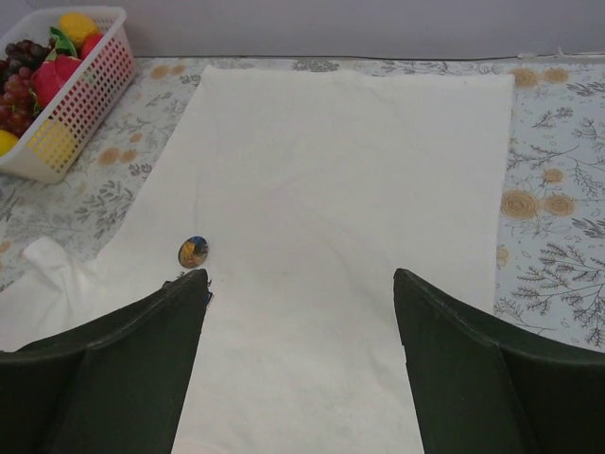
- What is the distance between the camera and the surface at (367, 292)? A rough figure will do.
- From where the picture was taken, the surface at (367, 292) is about 41 cm away.
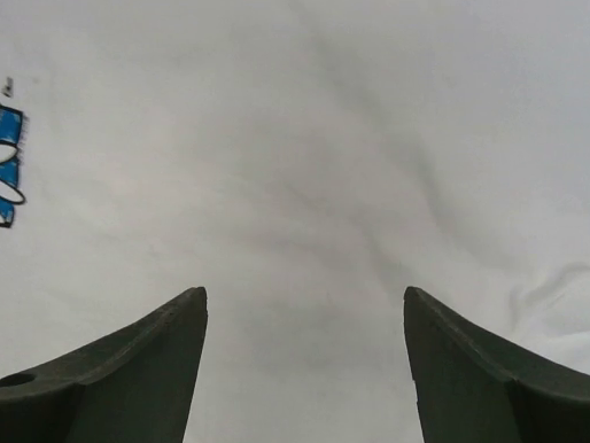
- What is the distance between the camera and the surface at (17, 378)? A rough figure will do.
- From where the picture was taken, the surface at (17, 378) is about 8 cm away.
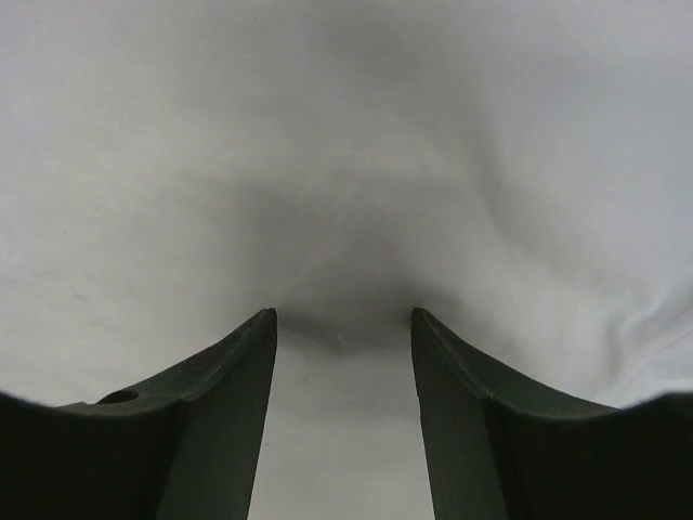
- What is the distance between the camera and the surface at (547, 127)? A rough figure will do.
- From where the picture was taken, the surface at (547, 127) is about 12 cm away.
